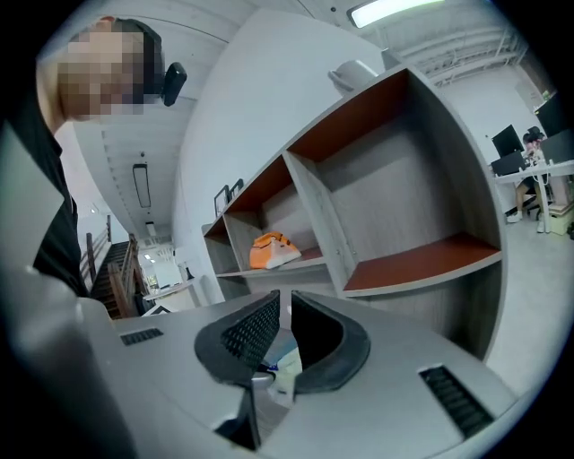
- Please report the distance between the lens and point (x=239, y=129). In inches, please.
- That's 20.5 in.
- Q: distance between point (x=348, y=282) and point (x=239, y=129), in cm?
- About 70.0 cm apart.
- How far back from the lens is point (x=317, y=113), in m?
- Its depth is about 0.295 m.
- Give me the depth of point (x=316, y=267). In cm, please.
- It's about 38.1 cm away.
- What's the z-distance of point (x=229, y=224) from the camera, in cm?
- Roughly 43.5 cm from the viewpoint.
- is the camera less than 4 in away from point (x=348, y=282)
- nope
